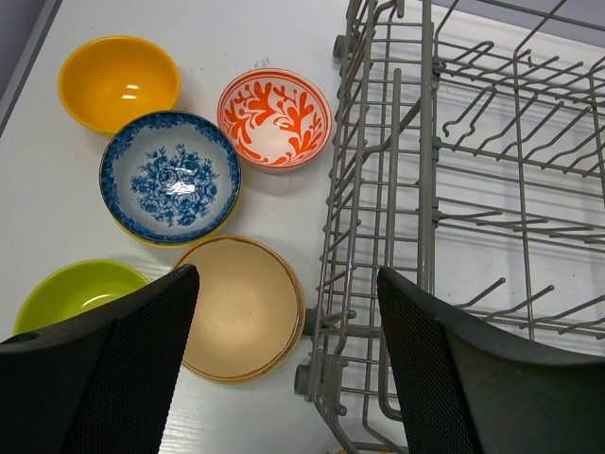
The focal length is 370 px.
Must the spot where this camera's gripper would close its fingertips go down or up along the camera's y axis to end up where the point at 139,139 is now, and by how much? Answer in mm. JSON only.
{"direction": "up", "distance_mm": 100}

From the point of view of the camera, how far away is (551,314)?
411 mm

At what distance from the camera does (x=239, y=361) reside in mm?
305

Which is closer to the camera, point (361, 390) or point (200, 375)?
point (200, 375)

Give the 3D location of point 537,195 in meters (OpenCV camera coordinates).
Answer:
(0.291, -0.042, 0.452)

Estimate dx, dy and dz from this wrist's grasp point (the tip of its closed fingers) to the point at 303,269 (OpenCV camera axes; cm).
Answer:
(0.9, 2.4, 23.7)

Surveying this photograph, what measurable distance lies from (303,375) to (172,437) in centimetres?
12.8

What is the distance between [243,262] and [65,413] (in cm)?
25.6

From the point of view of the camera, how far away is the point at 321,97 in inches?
15.11

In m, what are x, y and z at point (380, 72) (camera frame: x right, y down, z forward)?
(0.098, -0.194, 0.456)

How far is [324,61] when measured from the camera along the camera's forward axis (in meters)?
0.467

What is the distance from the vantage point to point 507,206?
0.442 m

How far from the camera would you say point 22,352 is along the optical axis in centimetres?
6.0

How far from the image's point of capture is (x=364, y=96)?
0.276 meters

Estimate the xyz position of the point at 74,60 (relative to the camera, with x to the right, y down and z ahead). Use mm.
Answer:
(-220, -164, 355)

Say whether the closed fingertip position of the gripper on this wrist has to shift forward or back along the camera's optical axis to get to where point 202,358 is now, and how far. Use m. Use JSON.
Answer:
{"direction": "forward", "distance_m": 0.144}

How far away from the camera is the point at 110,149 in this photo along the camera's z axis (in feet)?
1.038

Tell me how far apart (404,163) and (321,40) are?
19.6 cm

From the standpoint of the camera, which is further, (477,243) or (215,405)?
(477,243)

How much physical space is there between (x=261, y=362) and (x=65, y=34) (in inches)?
17.02

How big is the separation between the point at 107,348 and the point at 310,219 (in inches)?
12.90

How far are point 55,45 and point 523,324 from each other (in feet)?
2.007

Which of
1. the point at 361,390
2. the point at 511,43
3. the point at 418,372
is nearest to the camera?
the point at 418,372

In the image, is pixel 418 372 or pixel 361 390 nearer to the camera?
pixel 418 372

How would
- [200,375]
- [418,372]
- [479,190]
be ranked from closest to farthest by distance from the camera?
[418,372], [200,375], [479,190]

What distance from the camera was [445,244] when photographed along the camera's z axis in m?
0.418

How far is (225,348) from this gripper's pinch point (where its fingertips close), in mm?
198
